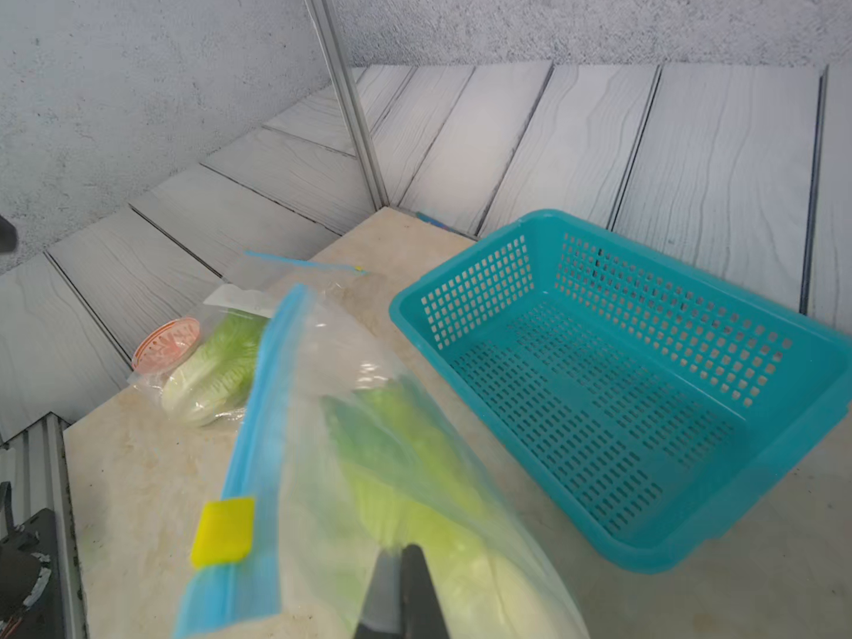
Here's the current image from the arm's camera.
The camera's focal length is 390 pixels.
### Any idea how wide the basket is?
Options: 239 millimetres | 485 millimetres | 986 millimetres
239 millimetres

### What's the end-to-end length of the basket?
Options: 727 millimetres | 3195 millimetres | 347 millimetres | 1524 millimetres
347 millimetres

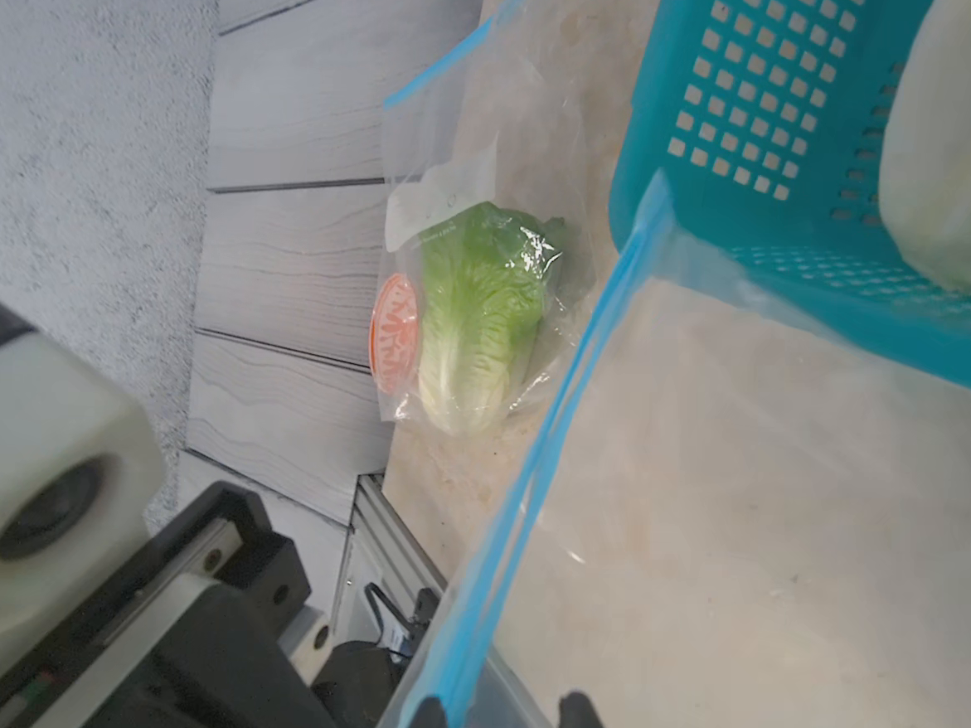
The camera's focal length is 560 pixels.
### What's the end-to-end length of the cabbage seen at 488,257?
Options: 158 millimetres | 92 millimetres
158 millimetres

